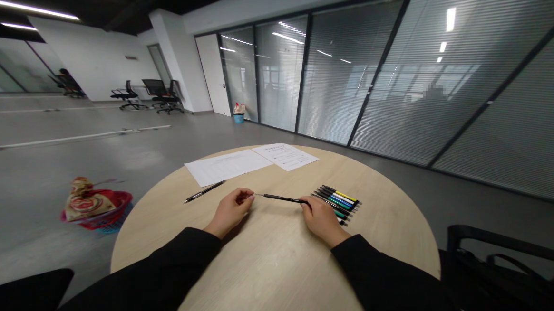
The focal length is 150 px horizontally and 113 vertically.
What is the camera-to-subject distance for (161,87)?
5066mm

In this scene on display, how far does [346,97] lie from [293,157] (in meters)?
6.91

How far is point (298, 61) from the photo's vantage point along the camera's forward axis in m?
2.41

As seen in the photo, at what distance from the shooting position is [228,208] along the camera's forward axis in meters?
0.35

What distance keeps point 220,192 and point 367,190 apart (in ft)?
1.67

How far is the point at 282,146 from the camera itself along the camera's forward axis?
89.1 centimetres

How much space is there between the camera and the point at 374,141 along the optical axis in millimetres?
2683

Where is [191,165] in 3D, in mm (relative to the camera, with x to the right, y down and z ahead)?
(-349, 54, 663)

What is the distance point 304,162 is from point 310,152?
0.448ft

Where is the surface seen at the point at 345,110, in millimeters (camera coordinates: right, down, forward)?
(2515, -2172, 5368)

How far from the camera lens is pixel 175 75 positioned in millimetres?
4278

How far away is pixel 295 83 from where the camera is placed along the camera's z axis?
2.74 m

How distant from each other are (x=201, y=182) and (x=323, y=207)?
0.42 metres

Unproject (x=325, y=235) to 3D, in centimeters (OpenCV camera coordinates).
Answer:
(10.3, 22.6, 31.2)

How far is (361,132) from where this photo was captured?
109.22 inches

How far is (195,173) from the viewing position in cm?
60.1
